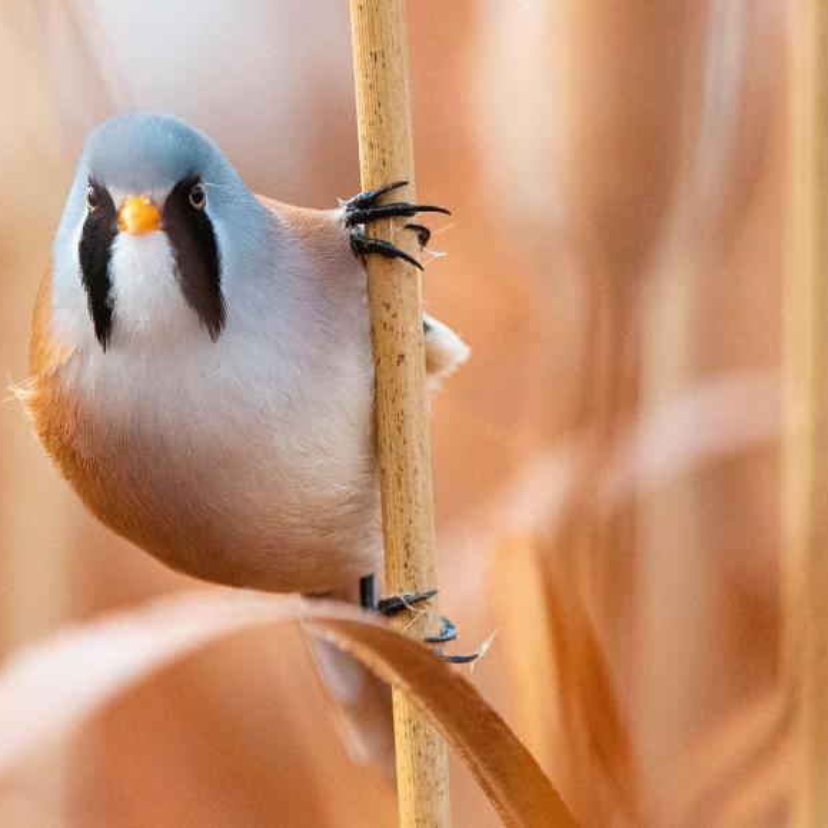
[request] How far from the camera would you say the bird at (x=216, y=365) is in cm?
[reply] 26.3 cm.
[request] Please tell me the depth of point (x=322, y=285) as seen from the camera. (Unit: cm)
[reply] 27.8 cm.
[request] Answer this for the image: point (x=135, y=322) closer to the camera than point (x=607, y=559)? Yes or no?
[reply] Yes.
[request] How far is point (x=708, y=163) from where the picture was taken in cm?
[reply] 30.1 cm.
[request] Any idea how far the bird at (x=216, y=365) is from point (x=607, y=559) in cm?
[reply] 8.1 cm.
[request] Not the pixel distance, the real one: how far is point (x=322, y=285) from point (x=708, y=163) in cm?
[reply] 6.5 cm.
